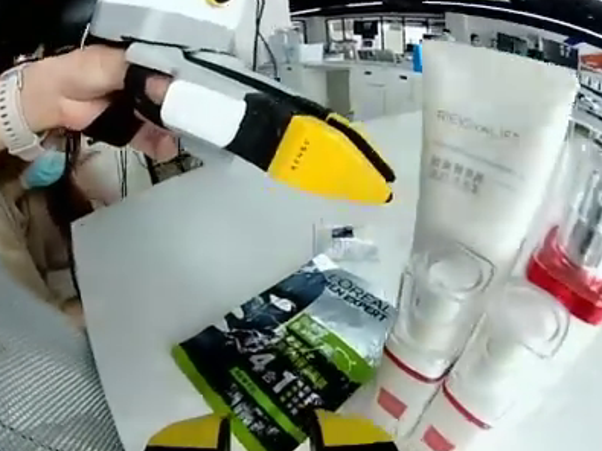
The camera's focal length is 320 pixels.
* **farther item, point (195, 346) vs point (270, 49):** Point (270, 49)
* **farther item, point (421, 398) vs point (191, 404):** Point (191, 404)
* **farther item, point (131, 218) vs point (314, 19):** Point (314, 19)
